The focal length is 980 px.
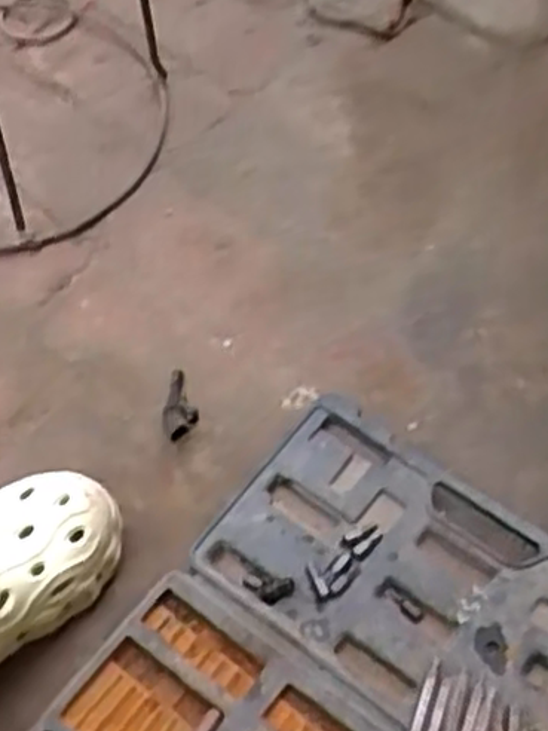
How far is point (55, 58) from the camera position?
3.512 ft

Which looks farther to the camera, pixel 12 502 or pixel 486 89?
pixel 486 89

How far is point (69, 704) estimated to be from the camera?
686 mm

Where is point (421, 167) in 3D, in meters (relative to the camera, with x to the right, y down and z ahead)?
(0.143, -0.192, 1.001)

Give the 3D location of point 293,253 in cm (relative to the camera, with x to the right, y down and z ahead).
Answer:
(1.7, -10.3, 94.0)

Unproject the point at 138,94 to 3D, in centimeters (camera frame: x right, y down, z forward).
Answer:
(-14.2, -28.0, 105.1)

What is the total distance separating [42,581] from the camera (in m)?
0.700

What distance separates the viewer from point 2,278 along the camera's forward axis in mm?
922

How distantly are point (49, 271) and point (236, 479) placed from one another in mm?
287

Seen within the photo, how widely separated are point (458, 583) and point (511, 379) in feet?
0.678

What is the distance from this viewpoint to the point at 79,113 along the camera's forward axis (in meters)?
1.049

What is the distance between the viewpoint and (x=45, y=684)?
0.697 meters

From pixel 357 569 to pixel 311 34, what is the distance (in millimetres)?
616

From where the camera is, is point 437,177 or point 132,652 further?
point 437,177

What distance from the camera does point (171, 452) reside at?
826mm

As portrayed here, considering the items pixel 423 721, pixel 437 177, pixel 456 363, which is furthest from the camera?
pixel 437 177

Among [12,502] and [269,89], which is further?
[269,89]

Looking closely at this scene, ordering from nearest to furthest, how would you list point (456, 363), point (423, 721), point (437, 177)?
point (423, 721), point (456, 363), point (437, 177)

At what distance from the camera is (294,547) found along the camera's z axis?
2.486 feet

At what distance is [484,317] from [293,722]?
410 mm

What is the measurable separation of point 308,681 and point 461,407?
0.286 metres

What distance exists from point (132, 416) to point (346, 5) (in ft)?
1.799

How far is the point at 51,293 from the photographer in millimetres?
912
